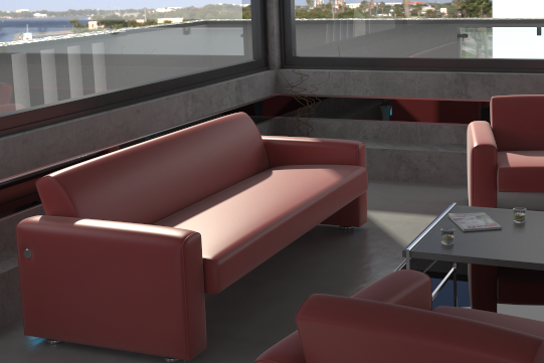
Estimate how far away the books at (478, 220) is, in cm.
530.3
